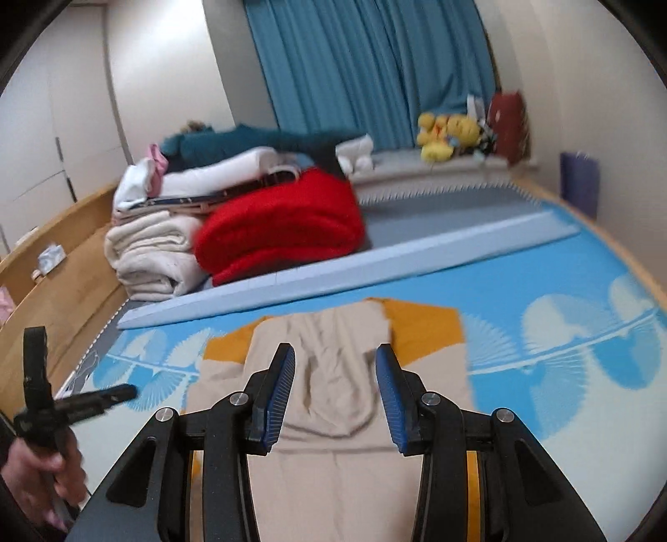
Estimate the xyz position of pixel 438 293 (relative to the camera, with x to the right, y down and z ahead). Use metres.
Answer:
(0.238, 0.025, 0.556)

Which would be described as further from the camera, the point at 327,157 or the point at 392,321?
the point at 327,157

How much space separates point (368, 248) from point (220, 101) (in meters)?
1.067

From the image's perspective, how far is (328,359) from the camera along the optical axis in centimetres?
46.3

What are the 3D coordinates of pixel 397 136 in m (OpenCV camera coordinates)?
(0.430, -0.999, 1.528)

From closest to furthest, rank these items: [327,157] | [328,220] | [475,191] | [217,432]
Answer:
[217,432], [328,220], [327,157], [475,191]

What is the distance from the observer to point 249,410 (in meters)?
0.076

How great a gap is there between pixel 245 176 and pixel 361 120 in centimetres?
117.8

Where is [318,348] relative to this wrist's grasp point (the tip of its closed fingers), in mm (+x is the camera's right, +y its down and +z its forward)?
(-31, 89, 354)

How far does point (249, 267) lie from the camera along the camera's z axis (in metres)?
0.779

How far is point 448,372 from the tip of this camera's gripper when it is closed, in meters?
0.334

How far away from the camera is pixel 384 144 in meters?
1.578

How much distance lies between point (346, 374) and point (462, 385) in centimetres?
20.0

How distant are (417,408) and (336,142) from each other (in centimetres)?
84.7

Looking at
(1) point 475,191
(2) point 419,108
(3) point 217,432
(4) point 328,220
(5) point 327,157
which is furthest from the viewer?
(2) point 419,108

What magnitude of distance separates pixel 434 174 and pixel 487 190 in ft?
0.884

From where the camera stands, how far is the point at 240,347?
0.536m

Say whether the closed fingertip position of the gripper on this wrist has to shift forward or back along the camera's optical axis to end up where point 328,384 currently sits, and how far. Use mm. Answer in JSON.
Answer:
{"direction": "forward", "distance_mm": 294}

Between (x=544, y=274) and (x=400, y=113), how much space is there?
1.463 metres

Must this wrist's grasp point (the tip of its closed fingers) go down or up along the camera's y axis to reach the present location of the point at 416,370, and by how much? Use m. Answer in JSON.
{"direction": "down", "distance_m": 0.112}

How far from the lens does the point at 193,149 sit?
0.764 m

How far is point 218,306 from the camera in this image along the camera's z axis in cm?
71.3

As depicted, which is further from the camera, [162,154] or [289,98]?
[289,98]

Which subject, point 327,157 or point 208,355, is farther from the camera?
point 327,157

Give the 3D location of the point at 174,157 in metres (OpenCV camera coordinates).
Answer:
(-0.615, -0.483, 0.770)

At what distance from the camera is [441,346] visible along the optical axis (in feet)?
1.409

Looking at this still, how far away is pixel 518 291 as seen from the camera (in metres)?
0.478
